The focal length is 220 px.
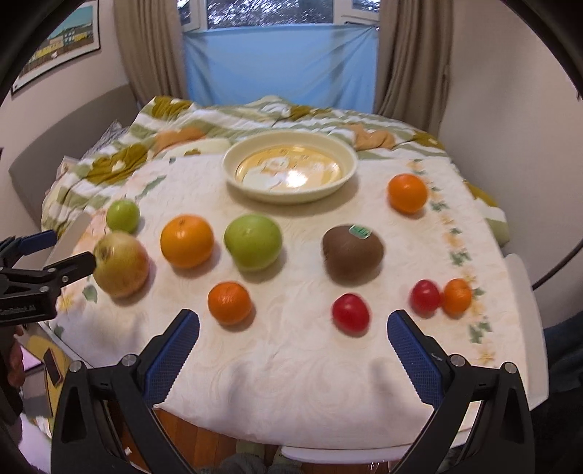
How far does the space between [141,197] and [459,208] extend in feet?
1.74

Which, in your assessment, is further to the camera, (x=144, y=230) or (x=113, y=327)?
(x=144, y=230)

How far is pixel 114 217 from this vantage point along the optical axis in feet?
0.75

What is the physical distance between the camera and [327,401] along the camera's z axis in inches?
5.61

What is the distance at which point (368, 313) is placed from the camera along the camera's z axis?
0.17m

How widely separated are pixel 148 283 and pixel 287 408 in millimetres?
193

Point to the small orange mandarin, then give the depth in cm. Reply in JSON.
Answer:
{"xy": [230, 303], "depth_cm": 17.1}

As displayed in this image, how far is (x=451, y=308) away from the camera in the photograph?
17.2 centimetres

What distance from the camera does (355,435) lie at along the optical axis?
12.1cm

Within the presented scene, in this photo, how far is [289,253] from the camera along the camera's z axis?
236mm

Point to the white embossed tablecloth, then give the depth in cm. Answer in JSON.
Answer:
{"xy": [292, 365], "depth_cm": 16.3}

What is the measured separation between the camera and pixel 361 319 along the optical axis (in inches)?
6.63

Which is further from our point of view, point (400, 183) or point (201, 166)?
point (201, 166)

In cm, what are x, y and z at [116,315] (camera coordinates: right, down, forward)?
(-19.5, 7.4, 18.4)

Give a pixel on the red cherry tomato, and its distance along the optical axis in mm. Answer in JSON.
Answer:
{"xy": [351, 313], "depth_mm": 169}

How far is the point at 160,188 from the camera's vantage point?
32.9 centimetres

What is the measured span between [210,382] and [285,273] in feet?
0.41

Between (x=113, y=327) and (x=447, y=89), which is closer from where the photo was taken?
(x=113, y=327)

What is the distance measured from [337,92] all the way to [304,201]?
1413 mm

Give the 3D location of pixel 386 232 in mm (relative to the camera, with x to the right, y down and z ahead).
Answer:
(114, -20, 254)
